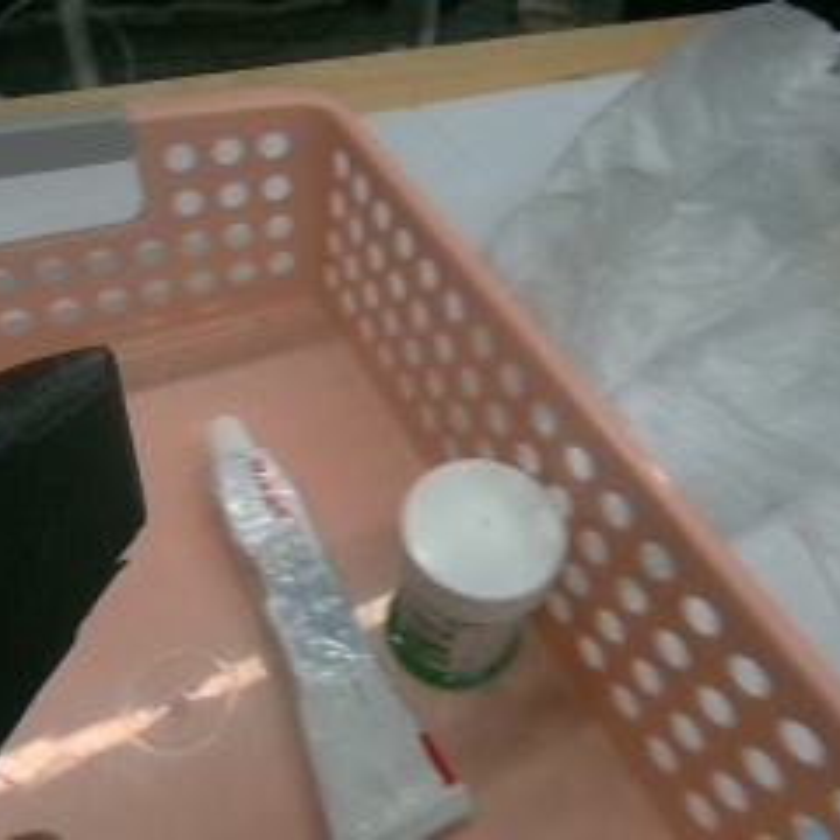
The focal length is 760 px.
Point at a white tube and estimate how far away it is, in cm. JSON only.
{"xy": [397, 796], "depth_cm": 18.5}
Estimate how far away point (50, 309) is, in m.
0.246
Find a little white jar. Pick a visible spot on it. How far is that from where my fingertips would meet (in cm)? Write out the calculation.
Where the fingertips would meet: pixel (510, 387), depth: about 10.8 cm
Little white jar: pixel (484, 533), depth: about 18.2 cm
Ahead = object depth - fingertip depth = 18.2 - 10.8 = 7.4 cm
Right of the fingertips: about -0.3 cm
Down from the fingertips: about 3.2 cm
Total distance = sqrt(ahead^2 + right^2 + down^2) = sqrt(7.4^2 + (-0.3)^2 + 3.2^2) = 8.1 cm
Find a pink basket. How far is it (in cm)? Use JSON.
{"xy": [292, 306], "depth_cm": 29.5}
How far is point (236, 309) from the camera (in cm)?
28.4
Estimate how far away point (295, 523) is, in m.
0.217
